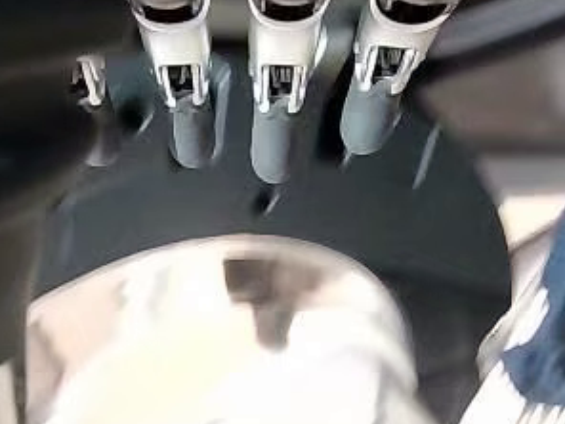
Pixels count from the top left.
Question: Farther one, the spot at pixel (x=73, y=270) or the spot at pixel (x=12, y=287)?
Answer: the spot at pixel (x=73, y=270)

Question: Could you estimate how far the spot at pixel (x=281, y=52) is from the camera? I need it in cm. Round it.
Answer: ~15 cm

Question: Am I right that the spot at pixel (x=10, y=20) is closer to the camera than the spot at pixel (x=67, y=249), or not?
Answer: yes

Question: Find the depth of the spot at pixel (x=56, y=73). I need it in cm. Round it.
Answer: ~6 cm

Question: From this vantage point, how far off is the spot at pixel (x=287, y=14)? I need it in cm. Round it.
Answer: ~15 cm

Question: How far from the spot at pixel (x=287, y=14) is the spot at pixel (x=12, y=287)? I need it in cm. Round it.
Answer: ~10 cm

